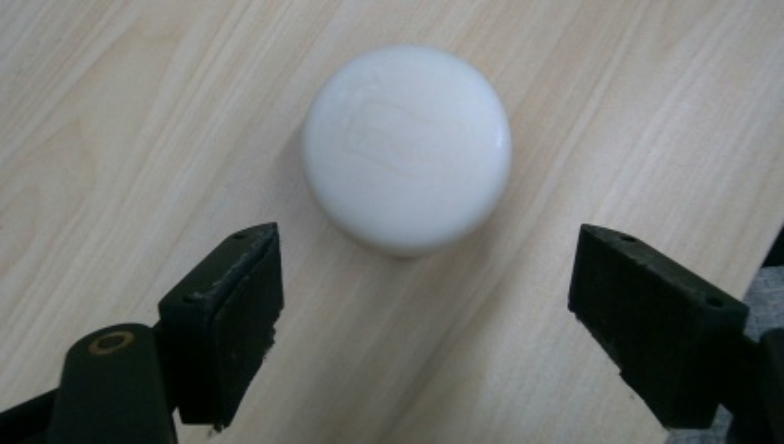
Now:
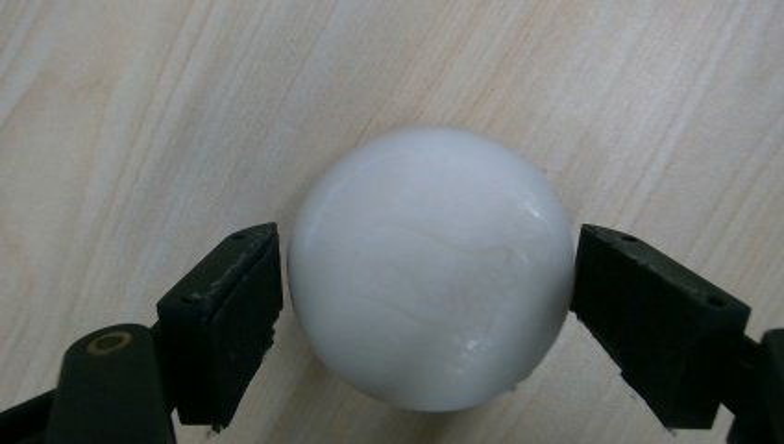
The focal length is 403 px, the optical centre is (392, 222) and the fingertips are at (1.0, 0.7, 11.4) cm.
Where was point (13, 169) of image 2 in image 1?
[97, 94]
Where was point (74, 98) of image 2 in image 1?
[151, 46]
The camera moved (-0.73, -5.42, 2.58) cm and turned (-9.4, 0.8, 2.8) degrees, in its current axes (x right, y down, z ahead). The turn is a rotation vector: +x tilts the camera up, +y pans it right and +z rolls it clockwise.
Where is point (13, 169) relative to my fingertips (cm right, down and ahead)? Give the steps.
Match in image 1: (97, 94)
Lens distortion: small
Corrected for the turn = (97, 94) rotated by (9.4, -0.8, -2.8) degrees = (60, 31)
Disparity in y = 31 - 169 = -138 px
Pixels from centre = 31 - 222 = -191 px
Depth = (focal length × move down - pixels from centre × move ahead) / disparity = (403 × (-5.42) - (-191) × 2.58) / (-138) = (-2184.26 - (-492.78)) / (-138) = -1691.48 / (-138) = 12.3 cm
Right of the camera = (x - centre x) × depth / focal length = (13 - 392) × 12.3 / 403 = -11.6 cm
Down from the camera = (y - centre y) × depth / focal length = (169 - 222) × 12.3 / 403 = -1.6 cm
From the fingertips = (right, down, depth) - fingertips = (-11.6, -1.6, 12.3) - (1.0, 0.7, 11.4) = (-12.6, -2.3, 0.9) cm
Would the fingertips close on that exact spot? no
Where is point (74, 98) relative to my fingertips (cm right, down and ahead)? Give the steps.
Match in image 1: (151, 46)
Lens distortion: small
Corrected for the turn = (151, 46) rotated by (9.4, -0.8, -2.8) degrees = (110, -28)
Disparity in y = -28 - 98 = -126 px
Pixels from centre = -28 - 222 = -250 px
Depth = (focal length × move down - pixels from centre × move ahead) / disparity = (403 × (-5.42) - (-250) × 2.58) / (-126) = (-2184.26 - (-645)) / (-126) = -1539.26 / (-126) = 12.2 cm
Right of the camera = (x - centre x) × depth / focal length = (74 - 392) × 12.2 / 403 = -9.6 cm
Down from the camera = (y - centre y) × depth / focal length = (98 - 222) × 12.2 / 403 = -3.8 cm
From the fingertips = (right, down, depth) - fingertips = (-9.6, -3.8, 12.2) - (1.0, 0.7, 11.4) = (-10.6, -4.5, 0.8) cm
Would the fingertips close on that exact spot? no
